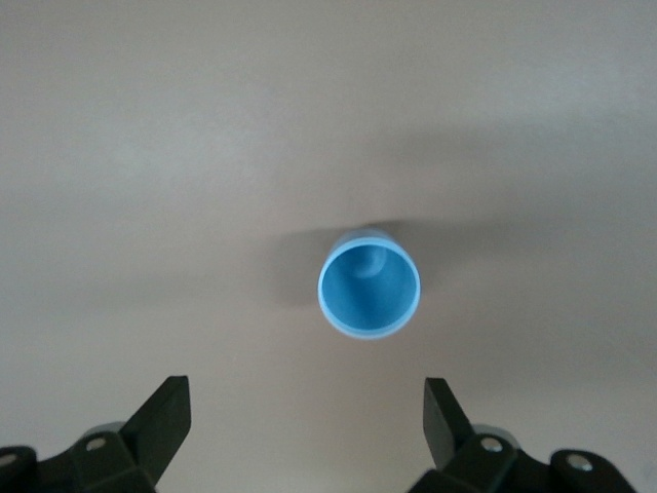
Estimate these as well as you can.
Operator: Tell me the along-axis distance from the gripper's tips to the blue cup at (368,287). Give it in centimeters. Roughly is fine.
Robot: 23
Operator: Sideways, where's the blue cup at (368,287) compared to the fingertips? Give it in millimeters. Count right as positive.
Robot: 45
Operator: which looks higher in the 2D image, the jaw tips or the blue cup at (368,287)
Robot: the blue cup at (368,287)
